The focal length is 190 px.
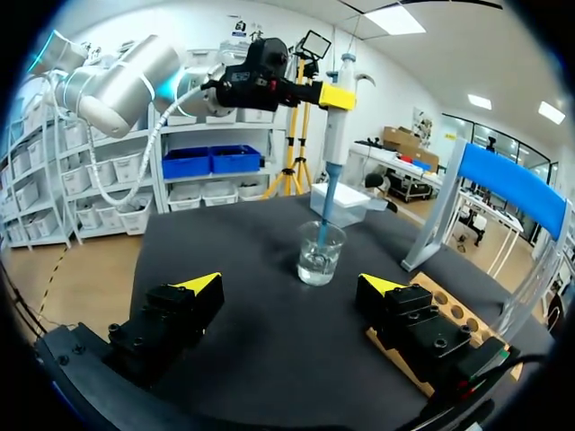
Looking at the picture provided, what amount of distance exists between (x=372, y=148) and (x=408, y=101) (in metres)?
2.253

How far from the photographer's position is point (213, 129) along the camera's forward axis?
177.9 centimetres

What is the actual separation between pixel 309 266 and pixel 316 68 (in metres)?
1.875

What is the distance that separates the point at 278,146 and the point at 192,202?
1.158 m

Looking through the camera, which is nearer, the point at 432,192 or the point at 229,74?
the point at 229,74

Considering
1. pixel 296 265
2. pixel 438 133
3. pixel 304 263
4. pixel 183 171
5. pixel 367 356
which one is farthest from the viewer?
pixel 438 133

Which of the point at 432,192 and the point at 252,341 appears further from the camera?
the point at 432,192

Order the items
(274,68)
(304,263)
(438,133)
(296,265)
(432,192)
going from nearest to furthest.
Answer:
(274,68), (304,263), (296,265), (432,192), (438,133)

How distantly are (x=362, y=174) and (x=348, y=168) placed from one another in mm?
354

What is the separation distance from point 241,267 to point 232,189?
5.286ft

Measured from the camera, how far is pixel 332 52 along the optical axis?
1893 mm

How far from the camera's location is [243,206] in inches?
19.69

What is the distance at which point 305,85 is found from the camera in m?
0.182

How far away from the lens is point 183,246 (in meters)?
0.321

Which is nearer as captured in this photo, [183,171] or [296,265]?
[296,265]

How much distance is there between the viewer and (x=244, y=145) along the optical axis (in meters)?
1.984

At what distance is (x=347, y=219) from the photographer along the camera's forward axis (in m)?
0.445

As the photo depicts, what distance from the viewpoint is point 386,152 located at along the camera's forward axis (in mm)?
1944

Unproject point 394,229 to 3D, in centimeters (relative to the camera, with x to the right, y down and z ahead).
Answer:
(27.8, 5.3, 45.5)

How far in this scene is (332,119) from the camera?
203mm

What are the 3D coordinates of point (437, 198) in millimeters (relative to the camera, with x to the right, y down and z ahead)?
(267, -20, 273)

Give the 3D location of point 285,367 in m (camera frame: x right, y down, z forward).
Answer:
(-0.007, 0.175, 0.155)

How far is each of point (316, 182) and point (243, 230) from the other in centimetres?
235.4
